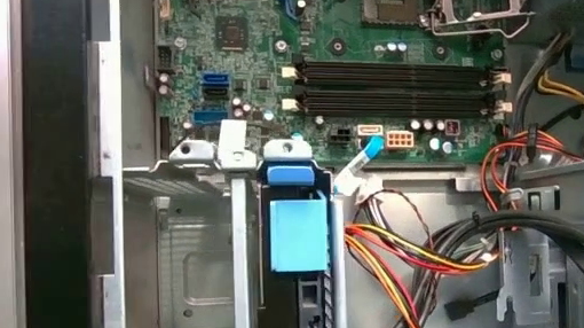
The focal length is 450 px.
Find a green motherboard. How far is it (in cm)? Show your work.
Pixel: (230, 26)
Endpoints: (158, 48), (502, 48)
Apparent span = 502 - 158 = 344 px
Actual span ≈ 24.0 cm
Distance from the camera = focal length * actual span / apparent span = 450 * 24.0 / 344 = 31.4 cm
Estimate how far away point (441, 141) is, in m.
0.322
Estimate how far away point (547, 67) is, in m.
0.318
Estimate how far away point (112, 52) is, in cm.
14.9
